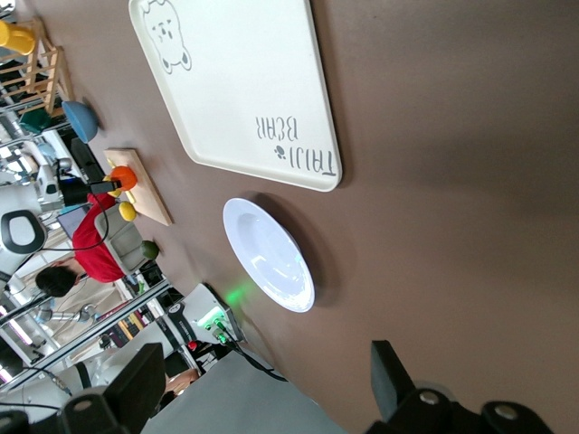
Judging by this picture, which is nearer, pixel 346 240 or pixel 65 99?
pixel 346 240

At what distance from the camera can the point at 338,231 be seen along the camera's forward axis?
0.447 m

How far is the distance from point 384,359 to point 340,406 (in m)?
0.744

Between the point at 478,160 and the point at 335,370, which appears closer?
the point at 478,160

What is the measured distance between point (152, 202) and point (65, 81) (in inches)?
18.62

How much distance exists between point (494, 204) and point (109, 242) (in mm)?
2113

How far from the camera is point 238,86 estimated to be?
0.441m

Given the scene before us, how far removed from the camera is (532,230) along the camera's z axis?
26.3cm

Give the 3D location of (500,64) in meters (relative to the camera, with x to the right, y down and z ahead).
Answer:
(0.135, -0.099, 0.224)

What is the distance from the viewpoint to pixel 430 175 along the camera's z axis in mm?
305

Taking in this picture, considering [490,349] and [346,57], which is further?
[490,349]

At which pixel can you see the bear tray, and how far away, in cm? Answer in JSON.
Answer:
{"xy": [234, 82], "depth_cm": 44.5}

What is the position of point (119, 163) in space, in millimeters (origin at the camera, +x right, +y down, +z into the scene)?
(-535, -172, 1084)

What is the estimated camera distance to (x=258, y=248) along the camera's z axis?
0.629m

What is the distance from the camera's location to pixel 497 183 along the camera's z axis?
26.5 cm

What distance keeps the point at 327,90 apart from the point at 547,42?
0.182 m

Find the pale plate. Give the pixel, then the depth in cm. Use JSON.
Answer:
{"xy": [270, 255], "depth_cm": 61.5}

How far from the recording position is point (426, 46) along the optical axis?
9.91 inches

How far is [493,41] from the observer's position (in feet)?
0.721
